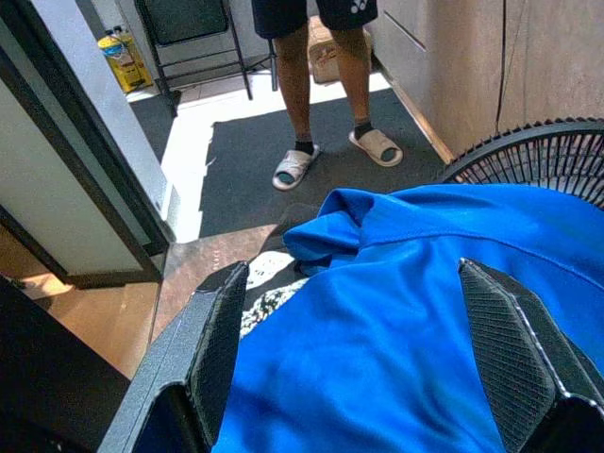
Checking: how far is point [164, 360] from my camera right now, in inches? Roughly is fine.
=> Roughly 3 in
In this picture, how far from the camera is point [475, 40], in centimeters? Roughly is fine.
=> Roughly 91 cm
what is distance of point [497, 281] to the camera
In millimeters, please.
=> Roughly 93 mm
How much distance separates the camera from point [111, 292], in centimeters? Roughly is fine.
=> Roughly 106 cm
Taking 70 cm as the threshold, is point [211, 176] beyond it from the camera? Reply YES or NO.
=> YES
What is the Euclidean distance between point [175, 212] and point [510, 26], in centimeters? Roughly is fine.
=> Roughly 99 cm
